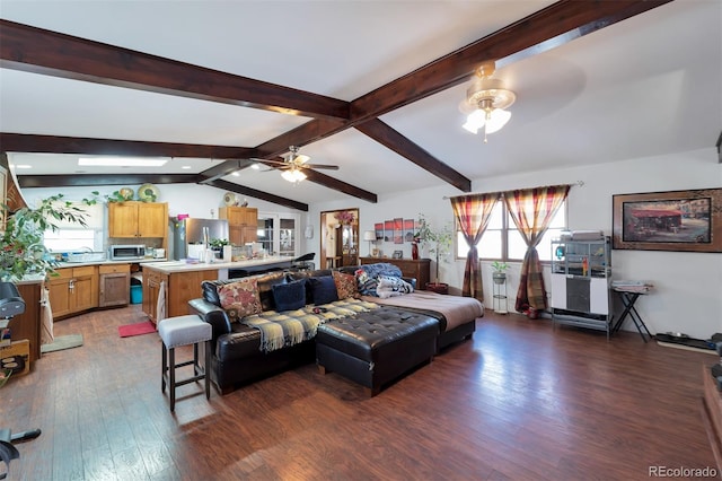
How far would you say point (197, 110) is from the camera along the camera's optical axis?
345 cm

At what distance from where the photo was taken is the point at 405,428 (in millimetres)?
2254

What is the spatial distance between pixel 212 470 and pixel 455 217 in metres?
5.54

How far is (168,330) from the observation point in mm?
2549

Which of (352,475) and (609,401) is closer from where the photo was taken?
(352,475)

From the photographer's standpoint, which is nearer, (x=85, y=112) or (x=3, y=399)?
(x=3, y=399)

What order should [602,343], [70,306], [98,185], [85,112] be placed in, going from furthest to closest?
[98,185] > [70,306] > [602,343] > [85,112]

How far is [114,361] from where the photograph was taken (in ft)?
11.3

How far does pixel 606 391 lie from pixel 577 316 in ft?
6.55

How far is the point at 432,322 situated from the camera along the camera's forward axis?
3.36 metres

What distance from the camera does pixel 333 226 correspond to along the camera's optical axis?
33.2 feet

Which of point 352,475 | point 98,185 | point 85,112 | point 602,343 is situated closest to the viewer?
point 352,475

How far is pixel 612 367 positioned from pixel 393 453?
2732 mm

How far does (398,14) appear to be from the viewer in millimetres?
2082

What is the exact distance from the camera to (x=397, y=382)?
2986mm

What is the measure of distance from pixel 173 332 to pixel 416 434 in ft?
6.69

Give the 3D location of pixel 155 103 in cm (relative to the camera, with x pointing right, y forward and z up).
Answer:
(-208, 315, 138)

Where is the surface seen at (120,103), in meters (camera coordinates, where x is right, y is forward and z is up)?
(-2.35, 3.04, 1.34)

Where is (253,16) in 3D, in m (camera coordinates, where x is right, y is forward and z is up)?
(-0.69, 1.98, 1.43)

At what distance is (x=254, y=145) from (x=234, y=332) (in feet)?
11.7

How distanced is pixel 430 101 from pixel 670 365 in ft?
12.6

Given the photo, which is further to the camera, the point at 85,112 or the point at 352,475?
the point at 85,112

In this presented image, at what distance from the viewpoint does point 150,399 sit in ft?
8.72
